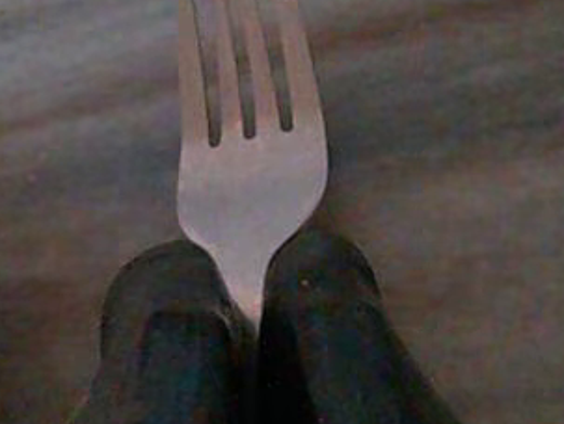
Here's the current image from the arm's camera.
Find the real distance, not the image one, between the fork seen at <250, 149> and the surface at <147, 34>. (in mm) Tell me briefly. Best guess: 33 mm.
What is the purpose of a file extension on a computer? A file extension indicates the type of a file, which helps the computer determine which program should open it.
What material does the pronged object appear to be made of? It appears to be made of metal.
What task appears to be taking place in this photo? A gripper appears to be grasping a fork.
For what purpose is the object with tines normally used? Picking up and eating food
